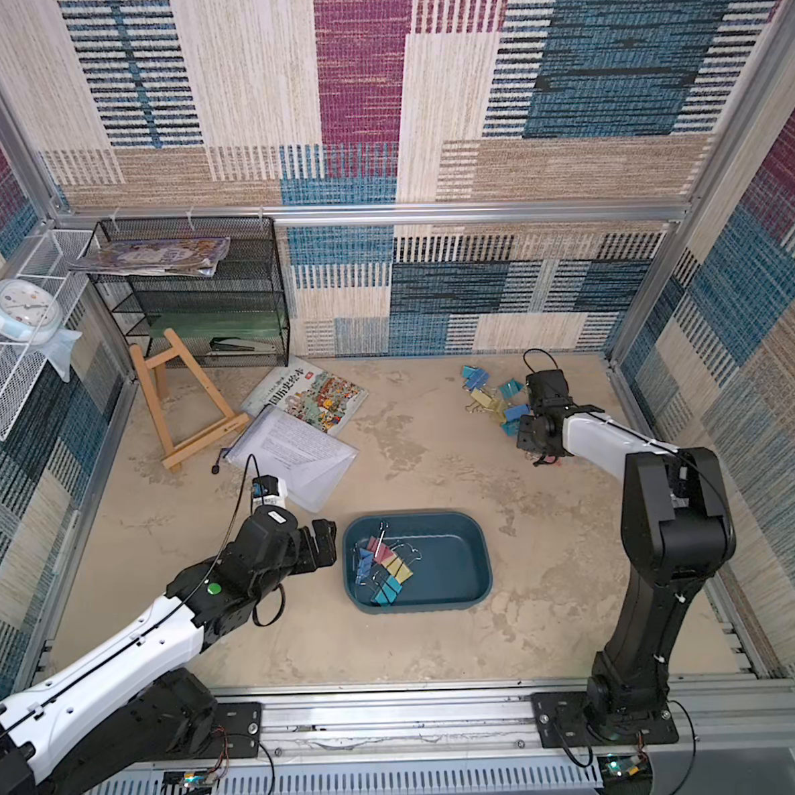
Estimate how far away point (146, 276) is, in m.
0.817
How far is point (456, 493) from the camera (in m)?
1.002
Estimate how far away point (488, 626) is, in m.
0.845
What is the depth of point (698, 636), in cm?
84.5
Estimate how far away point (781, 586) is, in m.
0.803
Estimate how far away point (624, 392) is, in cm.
121.5
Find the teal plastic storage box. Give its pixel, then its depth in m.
(458, 578), 0.893 m
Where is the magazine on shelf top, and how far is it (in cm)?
(201, 256), 88.3 cm
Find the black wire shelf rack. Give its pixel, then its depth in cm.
(240, 307), 113.9 cm
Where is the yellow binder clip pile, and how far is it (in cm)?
(481, 401), 113.3 cm
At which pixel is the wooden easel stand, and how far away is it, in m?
(233, 422), 1.050 m
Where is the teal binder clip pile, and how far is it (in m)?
(512, 387), 1.106 m
